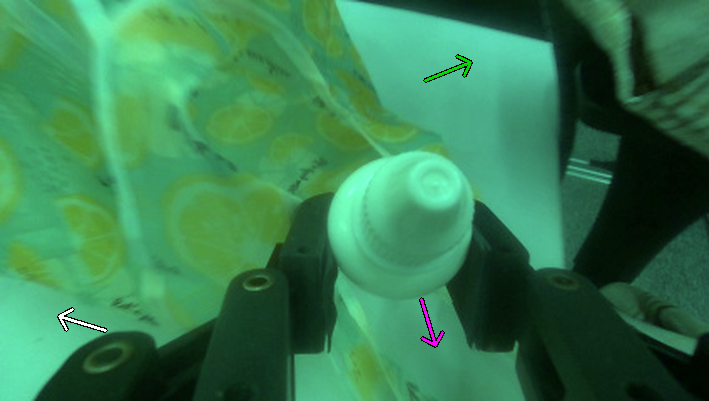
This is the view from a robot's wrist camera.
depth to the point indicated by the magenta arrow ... 18.6 cm
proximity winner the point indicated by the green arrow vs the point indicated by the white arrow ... the point indicated by the white arrow
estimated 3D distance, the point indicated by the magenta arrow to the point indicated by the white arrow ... 18.2 cm
